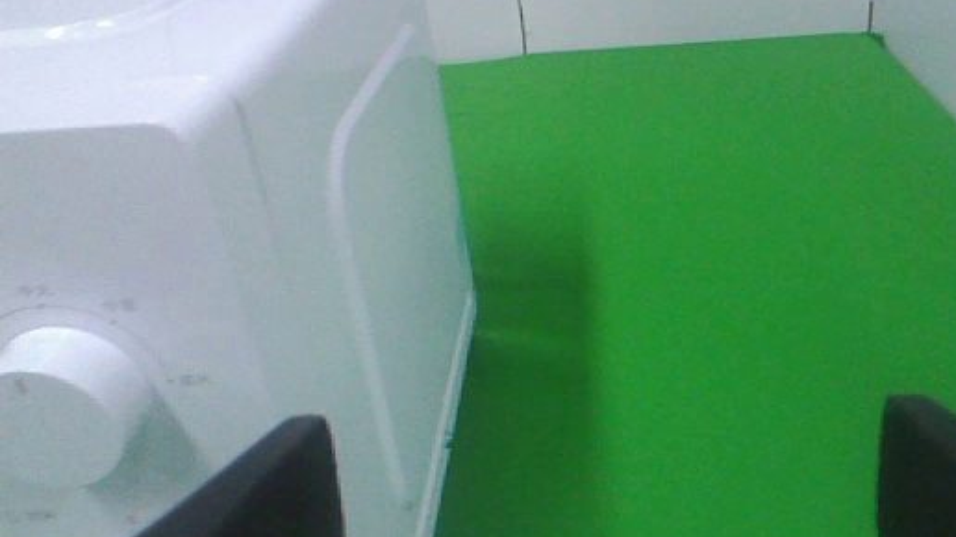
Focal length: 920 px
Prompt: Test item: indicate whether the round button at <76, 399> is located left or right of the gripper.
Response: left

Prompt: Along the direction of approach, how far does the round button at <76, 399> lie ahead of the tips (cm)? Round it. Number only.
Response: 9

